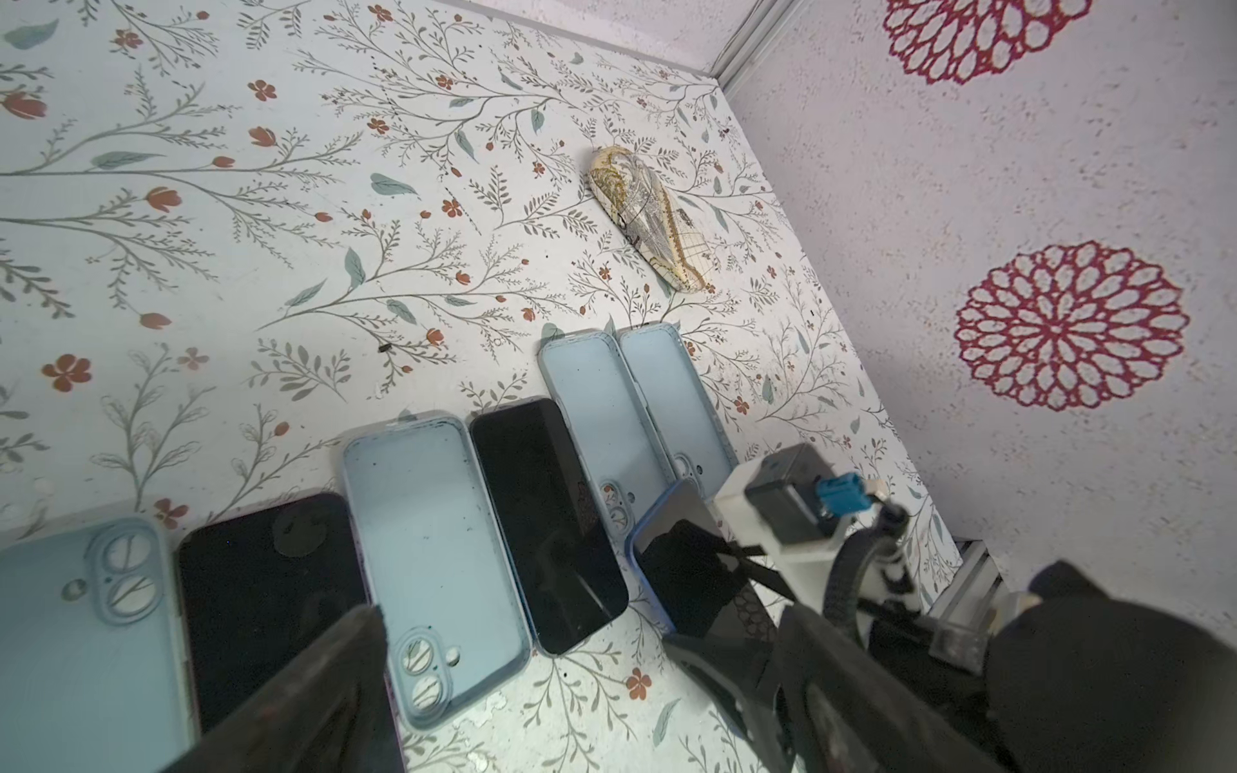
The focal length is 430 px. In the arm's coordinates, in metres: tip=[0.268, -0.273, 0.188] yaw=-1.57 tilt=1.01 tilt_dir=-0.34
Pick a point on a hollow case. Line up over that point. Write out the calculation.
Hollow case: pixel (428, 535)
Going straight down, the gripper lands at: (435, 615)
Gap right in the picture ≈ -0.010 m
Gap up in the picture ≈ 0.039 m
Picture right, in the arm's axes = (cos(yaw), sin(yaw)) = (cos(-1.57), sin(-1.57)) = (0.001, -1.000)
Picture up, in the arm's axes = (-sin(yaw), cos(yaw)) = (1.000, 0.001)
Move = gap right × picture right + gap up × picture up = -0.010 × (0.001, -1.000) + 0.039 × (1.000, 0.001) = (0.039, 0.010) m
Target = tip + move = (0.268, -0.273) + (0.039, 0.010) = (0.307, -0.263) m
Length of the move = √(0.039² + 0.010²) = 0.040 m
Lined up before moving (within 0.02 m)? 0.040 ≥ 0.02, so no
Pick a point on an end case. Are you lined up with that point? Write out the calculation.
End case: pixel (80, 616)
Going straight down, the gripper lands at: (435, 615)
Gap right in the picture ≈ -0.142 m
Gap up in the picture ≈ 0.001 m
Picture right, in the arm's axes = (cos(yaw), sin(yaw)) = (cos(-1.57), sin(-1.57)) = (0.001, -1.000)
Picture up, in the arm's axes = (-sin(yaw), cos(yaw)) = (1.000, 0.001)
Move = gap right × picture right + gap up × picture up = -0.142 × (0.001, -1.000) + 0.001 × (1.000, 0.001) = (0.001, 0.142) m
Target = tip + move = (0.268, -0.273) + (0.001, 0.142) = (0.269, -0.131) m
Length of the move = √(0.001² + 0.142²) = 0.142 m
Lined up (within 0.02 m)? 0.142 ≥ 0.02, so no
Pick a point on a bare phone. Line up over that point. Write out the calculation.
Bare phone: pixel (549, 522)
Going straight down, the gripper lands at: (435, 615)
Gap right in the picture ≈ 0.063 m
Gap up in the picture ≈ 0.050 m
Picture right, in the arm's axes = (cos(yaw), sin(yaw)) = (cos(-1.57), sin(-1.57)) = (0.001, -1.000)
Picture up, in the arm's axes = (-sin(yaw), cos(yaw)) = (1.000, 0.001)
Move = gap right × picture right + gap up × picture up = 0.063 × (0.001, -1.000) + 0.050 × (1.000, 0.001) = (0.050, -0.063) m
Target = tip + move = (0.268, -0.273) + (0.050, -0.063) = (0.318, -0.336) m
Length of the move = √(0.050² + (-0.063)²) = 0.080 m
Lined up before moving (within 0.02 m)? 0.080 ≥ 0.02, so no
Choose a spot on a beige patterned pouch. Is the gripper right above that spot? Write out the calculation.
Beige patterned pouch: pixel (645, 214)
Going straight down, the gripper lands at: (435, 615)
Gap right in the picture ≈ 0.138 m
Gap up in the picture ≈ 0.316 m
Picture right, in the arm's axes = (cos(yaw), sin(yaw)) = (cos(-1.57), sin(-1.57)) = (0.001, -1.000)
Picture up, in the arm's axes = (-sin(yaw), cos(yaw)) = (1.000, 0.001)
Move = gap right × picture right + gap up × picture up = 0.138 × (0.001, -1.000) + 0.316 × (1.000, 0.001) = (0.316, -0.138) m
Target = tip + move = (0.268, -0.273) + (0.316, -0.138) = (0.584, -0.411) m
Length of the move = √(0.316² + (-0.138)²) = 0.345 m
Lined up (within 0.02 m)? 0.345 ≥ 0.02, so no
